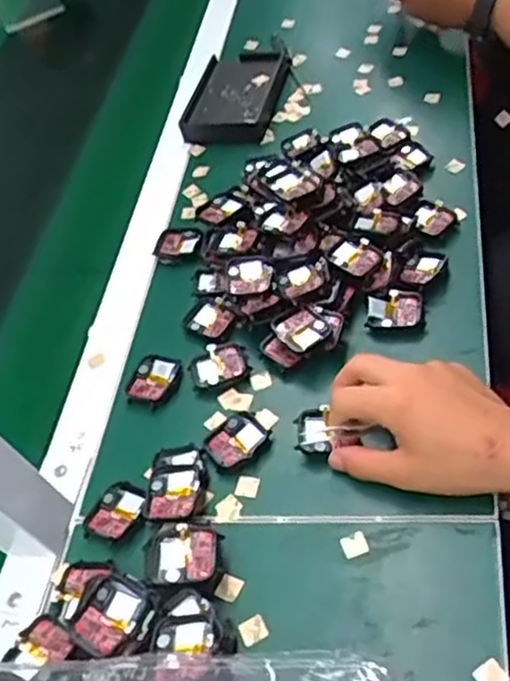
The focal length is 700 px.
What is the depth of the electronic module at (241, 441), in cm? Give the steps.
Edge pixels: (213, 462), (258, 421)
Real size ≈ 4.6 cm
Apparent size = sqrt((258 - 213)^2 + (462 - 421)^2) = 61 px
Depth = focal length * real size / apparent size = 700 * 4.6 / 61 = 52.8 cm
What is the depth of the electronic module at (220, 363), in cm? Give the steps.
Edge pixels: (191, 366), (249, 366)
Real size ≈ 4.7 cm
Apparent size = 249 - 191 = 58 px
Depth = focal length * real size / apparent size = 700 * 4.7 / 58 = 56.7 cm
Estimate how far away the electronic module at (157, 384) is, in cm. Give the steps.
Edge pixels: (166, 357), (153, 408)
Real size ≈ 4.2 cm
Apparent size = sqrt((166 - 153)^2 + (408 - 357)^2) = 53 px
Depth = focal length * real size / apparent size = 700 * 4.2 / 53 = 55.5 cm
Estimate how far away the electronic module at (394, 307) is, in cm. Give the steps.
Edge pixels: (367, 309), (424, 309)
Real size ≈ 4.6 cm
Apparent size = 424 - 367 = 57 px
Depth = focal length * real size / apparent size = 700 * 4.6 / 57 = 56.5 cm
